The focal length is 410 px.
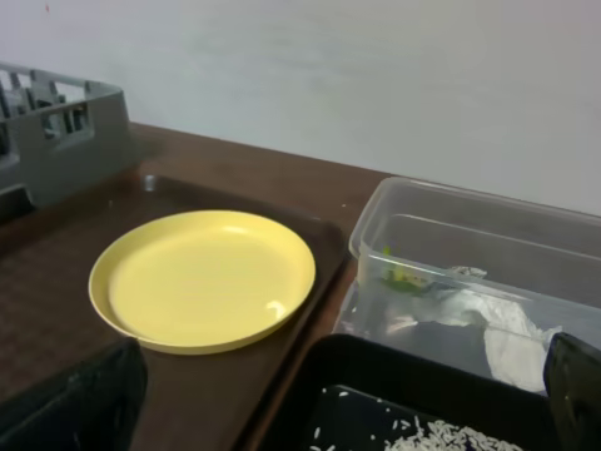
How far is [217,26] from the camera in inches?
23.59

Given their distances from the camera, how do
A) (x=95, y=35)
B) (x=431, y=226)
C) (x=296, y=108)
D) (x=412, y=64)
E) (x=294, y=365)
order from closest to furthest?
(x=294, y=365) < (x=431, y=226) < (x=412, y=64) < (x=296, y=108) < (x=95, y=35)

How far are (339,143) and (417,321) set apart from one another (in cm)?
38.1

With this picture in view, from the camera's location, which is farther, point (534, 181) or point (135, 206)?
point (534, 181)

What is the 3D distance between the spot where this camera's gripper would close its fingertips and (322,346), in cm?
18.3

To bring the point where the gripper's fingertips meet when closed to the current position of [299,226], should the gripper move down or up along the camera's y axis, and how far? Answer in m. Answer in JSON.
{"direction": "up", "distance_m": 0.034}

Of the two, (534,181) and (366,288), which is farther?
(534,181)

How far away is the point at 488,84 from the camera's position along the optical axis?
1.646 ft

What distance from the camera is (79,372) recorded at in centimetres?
8.1

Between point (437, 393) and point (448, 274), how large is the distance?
3.08 inches

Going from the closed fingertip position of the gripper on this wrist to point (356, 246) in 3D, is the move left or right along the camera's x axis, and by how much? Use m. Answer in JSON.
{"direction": "right", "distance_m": 0.028}

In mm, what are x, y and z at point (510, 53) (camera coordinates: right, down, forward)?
(259, -213, 477)

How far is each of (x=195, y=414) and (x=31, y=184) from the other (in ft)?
1.096

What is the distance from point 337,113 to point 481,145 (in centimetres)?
21.0

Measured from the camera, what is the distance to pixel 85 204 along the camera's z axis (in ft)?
1.582

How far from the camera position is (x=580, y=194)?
52.2 cm

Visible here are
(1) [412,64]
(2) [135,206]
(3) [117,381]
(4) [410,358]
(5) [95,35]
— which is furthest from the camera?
(5) [95,35]

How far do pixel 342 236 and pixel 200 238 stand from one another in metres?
0.146

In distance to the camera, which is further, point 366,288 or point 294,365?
point 294,365

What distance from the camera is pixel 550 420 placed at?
0.752 ft

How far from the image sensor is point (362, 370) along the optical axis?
0.273 meters

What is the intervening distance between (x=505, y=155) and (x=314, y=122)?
27.8 centimetres

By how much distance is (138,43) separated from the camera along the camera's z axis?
2.159ft

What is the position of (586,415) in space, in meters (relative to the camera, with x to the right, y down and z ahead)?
(0.055, 0.036, 0.072)

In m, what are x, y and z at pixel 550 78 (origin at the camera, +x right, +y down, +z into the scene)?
(0.309, -0.183, 0.473)

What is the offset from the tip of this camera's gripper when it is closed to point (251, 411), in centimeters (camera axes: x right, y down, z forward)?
(-4.0, 8.5, 17.0)

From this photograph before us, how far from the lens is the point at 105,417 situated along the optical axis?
89mm
